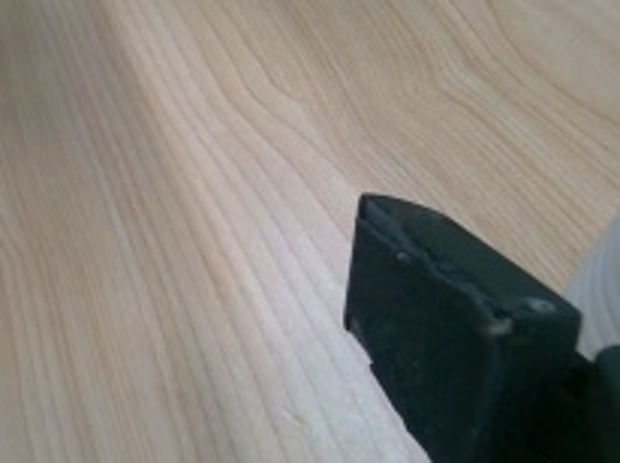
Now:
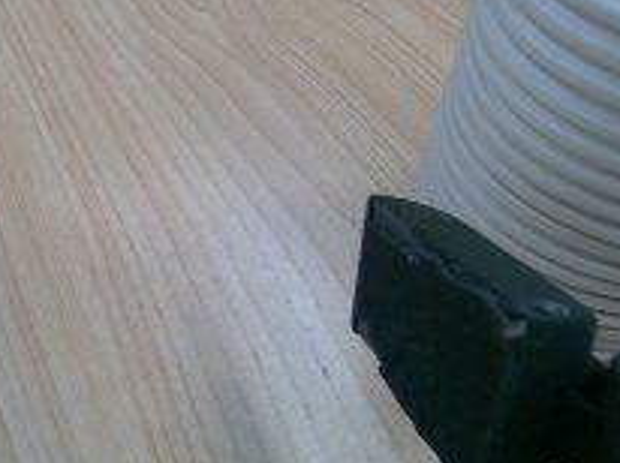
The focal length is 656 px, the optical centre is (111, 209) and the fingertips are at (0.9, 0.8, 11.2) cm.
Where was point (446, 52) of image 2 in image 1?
[565, 169]
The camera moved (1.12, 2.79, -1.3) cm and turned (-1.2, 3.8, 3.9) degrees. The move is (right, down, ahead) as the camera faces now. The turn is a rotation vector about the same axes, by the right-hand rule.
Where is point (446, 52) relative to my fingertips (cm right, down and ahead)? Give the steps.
Match in image 1: (565, 169)
Lens distortion: small
Corrected for the turn = (565, 169) rotated by (1.2, -3.8, -3.9) degrees = (500, 129)
Parallax in y = 129 - 52 = 77 px
Pixels from centre = 129 - 209 = -80 px
Depth = (focal length × move down - pixels from centre × move ahead) / parallax = (656 × 2.79 - (-80) × (-1.3)) / 77 = (1830.24 - 104) / 77 = 1726.24 / 77 = 22.4 cm
Right of the camera = (x - centre x) × depth / focal length = (446 - 111) × 22.4 / 656 = 11.4 cm
Down from the camera = (y - centre y) × depth / focal length = (52 - 209) × 22.4 / 656 = -5.4 cm
From the fingertips = (right, down, depth) - fingertips = (11.4, -5.4, 22.4) - (0.9, 0.8, 11.2) = (10.5, -6.2, 11.2) cm
If I closed now, would that point be between the fingertips? no
